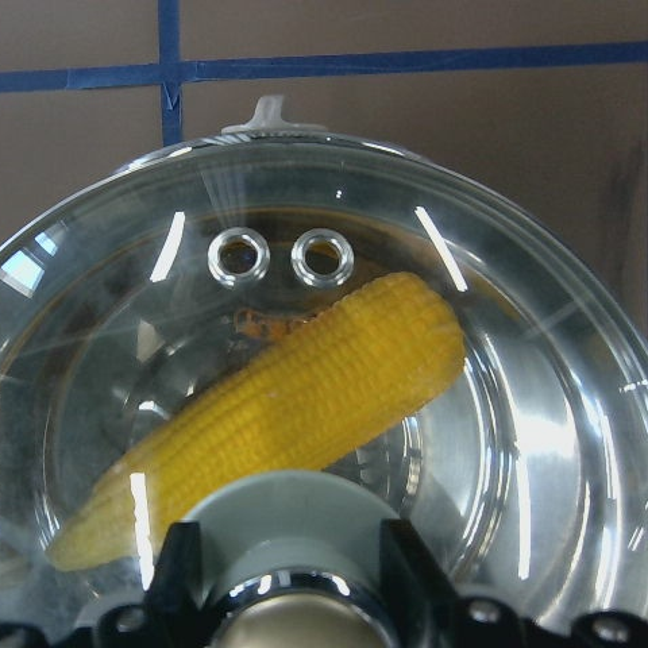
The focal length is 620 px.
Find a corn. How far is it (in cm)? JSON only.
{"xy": [378, 354], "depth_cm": 22.0}
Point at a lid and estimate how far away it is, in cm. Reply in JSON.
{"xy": [180, 269], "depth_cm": 23.5}
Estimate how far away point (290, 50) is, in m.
0.302
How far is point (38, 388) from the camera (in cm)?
23.4
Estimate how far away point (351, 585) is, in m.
0.128
